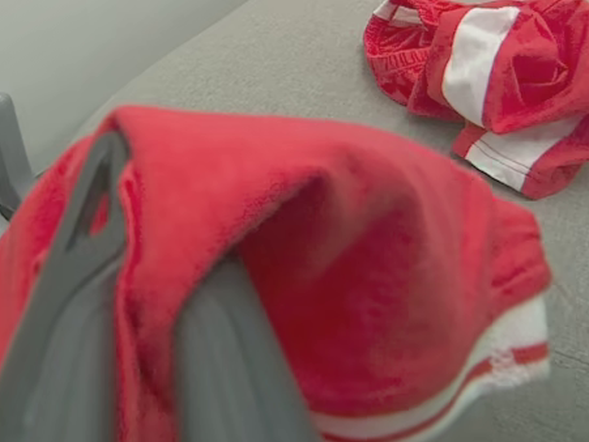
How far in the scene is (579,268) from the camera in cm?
42.8

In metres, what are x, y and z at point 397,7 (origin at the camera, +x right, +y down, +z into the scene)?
(0.096, -0.197, 0.597)

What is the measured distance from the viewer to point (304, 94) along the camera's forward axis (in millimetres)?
553

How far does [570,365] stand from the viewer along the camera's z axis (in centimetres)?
40.5

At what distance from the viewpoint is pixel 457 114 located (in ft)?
1.628

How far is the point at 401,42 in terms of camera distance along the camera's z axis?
1.982 ft

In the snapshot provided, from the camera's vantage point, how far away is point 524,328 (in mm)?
154

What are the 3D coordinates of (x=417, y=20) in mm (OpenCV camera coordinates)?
(115, -187, 609)

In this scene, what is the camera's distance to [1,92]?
774 mm

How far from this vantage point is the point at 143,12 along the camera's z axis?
989 mm

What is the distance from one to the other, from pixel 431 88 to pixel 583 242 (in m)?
0.137

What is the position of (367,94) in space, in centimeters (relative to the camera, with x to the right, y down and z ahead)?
(6.1, -10.6, 54.9)

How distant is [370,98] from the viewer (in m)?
0.543
